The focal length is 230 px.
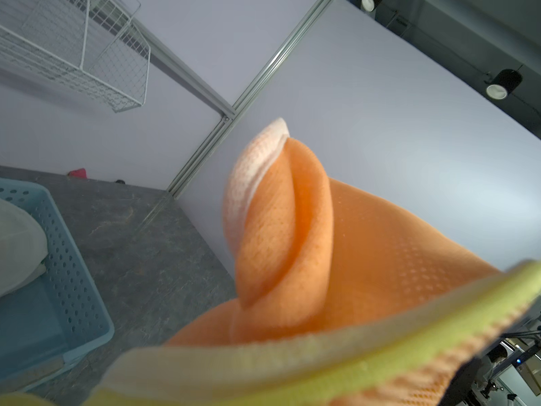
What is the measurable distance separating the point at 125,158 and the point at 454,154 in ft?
3.18

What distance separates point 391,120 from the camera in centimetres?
70.4

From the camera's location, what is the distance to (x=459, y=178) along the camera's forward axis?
63.9 cm

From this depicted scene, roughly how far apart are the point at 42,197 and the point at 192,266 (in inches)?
14.93

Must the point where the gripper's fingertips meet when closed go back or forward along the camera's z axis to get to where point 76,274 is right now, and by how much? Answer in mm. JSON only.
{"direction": "forward", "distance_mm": 274}

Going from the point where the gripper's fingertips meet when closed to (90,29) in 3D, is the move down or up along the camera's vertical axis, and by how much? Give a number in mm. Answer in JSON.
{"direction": "up", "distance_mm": 347}

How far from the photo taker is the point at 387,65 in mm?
715

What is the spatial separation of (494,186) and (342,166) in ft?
1.37

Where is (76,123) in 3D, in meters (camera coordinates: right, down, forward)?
(-0.444, -0.171, 0.541)

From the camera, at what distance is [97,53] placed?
458 millimetres

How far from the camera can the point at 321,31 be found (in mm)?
786

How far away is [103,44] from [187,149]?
410 millimetres

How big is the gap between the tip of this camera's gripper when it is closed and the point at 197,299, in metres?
0.59

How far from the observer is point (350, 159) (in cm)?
73.6

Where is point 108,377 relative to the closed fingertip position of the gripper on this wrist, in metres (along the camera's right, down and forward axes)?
(-0.054, 0.001, -0.023)

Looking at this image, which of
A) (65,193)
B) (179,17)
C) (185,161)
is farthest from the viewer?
(185,161)

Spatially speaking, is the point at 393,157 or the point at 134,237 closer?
the point at 134,237

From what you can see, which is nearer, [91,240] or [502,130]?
[91,240]

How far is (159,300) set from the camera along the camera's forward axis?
1.737 ft

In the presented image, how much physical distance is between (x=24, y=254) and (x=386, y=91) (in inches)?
36.17

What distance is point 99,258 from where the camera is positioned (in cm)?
49.6

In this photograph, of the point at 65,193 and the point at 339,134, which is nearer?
the point at 65,193

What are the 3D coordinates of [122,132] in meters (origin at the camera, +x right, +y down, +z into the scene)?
(-0.398, -0.177, 0.631)

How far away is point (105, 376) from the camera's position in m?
0.07

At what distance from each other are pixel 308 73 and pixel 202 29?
0.38m

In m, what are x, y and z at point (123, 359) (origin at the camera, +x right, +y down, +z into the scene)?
(-0.050, 0.050, 0.081)

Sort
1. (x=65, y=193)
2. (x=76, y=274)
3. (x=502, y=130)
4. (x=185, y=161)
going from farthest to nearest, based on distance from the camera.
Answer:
(x=185, y=161)
(x=502, y=130)
(x=65, y=193)
(x=76, y=274)
